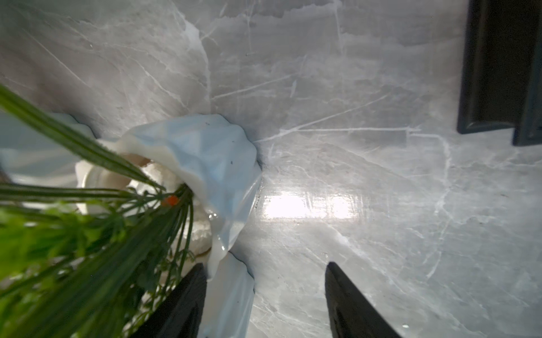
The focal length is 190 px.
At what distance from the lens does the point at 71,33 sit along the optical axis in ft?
0.51

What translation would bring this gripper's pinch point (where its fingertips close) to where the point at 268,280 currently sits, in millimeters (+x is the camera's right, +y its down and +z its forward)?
(2, 63, 105)

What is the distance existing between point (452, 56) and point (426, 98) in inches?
1.00

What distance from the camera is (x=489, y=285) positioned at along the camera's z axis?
16.2 cm

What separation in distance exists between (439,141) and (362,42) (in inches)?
3.38

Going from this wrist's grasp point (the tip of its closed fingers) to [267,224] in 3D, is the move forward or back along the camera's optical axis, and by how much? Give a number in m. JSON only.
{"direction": "forward", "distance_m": 0.084}

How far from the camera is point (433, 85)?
12.6cm

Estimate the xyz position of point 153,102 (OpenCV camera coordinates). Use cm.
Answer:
(-9.5, -5.0, 16.2)

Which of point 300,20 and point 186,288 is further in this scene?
point 300,20

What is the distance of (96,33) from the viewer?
153mm

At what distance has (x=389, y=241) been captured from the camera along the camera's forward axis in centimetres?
16.5

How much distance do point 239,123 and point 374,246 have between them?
0.507ft

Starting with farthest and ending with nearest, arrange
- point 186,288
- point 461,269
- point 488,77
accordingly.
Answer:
point 461,269, point 488,77, point 186,288

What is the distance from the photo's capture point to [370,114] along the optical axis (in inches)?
5.43

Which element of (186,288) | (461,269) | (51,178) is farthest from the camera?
(461,269)

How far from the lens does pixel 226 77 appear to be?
146 mm

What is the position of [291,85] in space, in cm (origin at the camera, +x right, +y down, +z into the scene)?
(1.9, -5.6, 14.1)

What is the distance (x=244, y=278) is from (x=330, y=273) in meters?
0.13

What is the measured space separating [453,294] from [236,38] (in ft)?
0.90

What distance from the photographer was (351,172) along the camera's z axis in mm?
152

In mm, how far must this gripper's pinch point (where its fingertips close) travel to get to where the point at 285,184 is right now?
80

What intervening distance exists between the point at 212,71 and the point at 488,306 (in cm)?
30.1

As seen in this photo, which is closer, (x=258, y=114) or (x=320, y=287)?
(x=258, y=114)

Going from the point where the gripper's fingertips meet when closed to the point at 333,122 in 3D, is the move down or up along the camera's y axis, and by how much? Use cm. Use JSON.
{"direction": "up", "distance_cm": 8.1}

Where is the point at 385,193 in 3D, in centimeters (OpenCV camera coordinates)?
(9.7, 2.1, 15.3)

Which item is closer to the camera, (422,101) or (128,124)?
(422,101)

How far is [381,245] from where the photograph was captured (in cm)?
16.7
